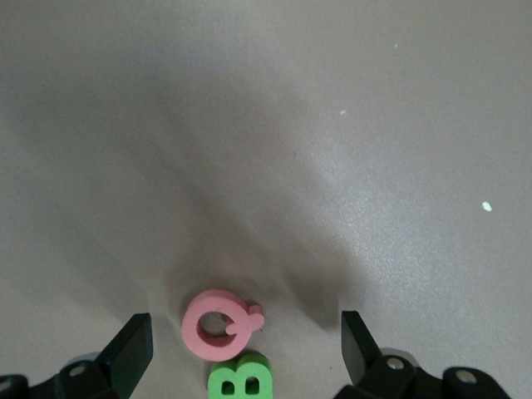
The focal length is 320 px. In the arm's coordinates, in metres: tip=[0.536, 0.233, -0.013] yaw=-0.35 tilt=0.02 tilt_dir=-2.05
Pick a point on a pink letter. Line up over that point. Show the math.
Pink letter: at (246, 319)
Spot straight below the gripper: (246, 317)
Error right in the image: about 0.001 m
Error up in the image: about 0.008 m
Image right, in the arm's axes = (cos(yaw), sin(yaw)) = (cos(-0.35), sin(-0.35)) = (0.939, -0.343)
Image up, in the arm's axes = (-sin(yaw), cos(yaw)) = (0.343, 0.939)
Move = error right * image right + error up * image up = 0.001 * (0.939, -0.343) + 0.008 * (0.343, 0.939) = (0.004, 0.007) m
Target = tip + move = (0.536, 0.233) + (0.004, 0.007) = (0.540, 0.240) m
Length of the move = sqrt(0.004^2 + 0.007^2) = 0.008 m
Lined up before the move (within 0.02 m)? 0.008 < 0.02, so yes
